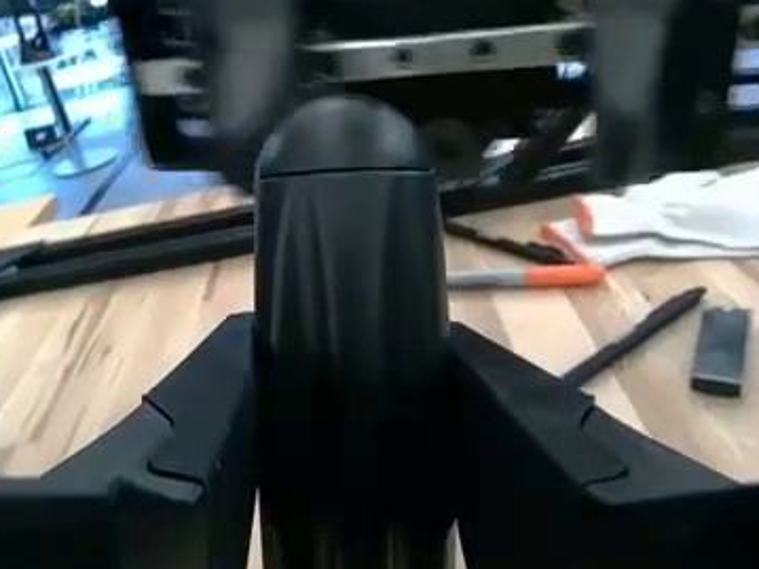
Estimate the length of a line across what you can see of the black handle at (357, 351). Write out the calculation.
Actual size ≈ 2.6 cm
Edges: (254, 353), (446, 351)
Size in the image = √((446 − 254)² + (353 − 351)²) = 192 px
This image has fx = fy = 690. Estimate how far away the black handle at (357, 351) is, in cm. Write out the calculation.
Depth = focal length × actual size / size in the image = 690 × 2.6 / 192 = 9.3 cm
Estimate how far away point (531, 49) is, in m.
0.169
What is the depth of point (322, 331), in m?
0.090
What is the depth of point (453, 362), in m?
0.089
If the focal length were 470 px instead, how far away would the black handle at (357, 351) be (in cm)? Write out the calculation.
Depth = focal length × actual size / size in the image = 470 × 2.6 / 192 = 6.4 cm
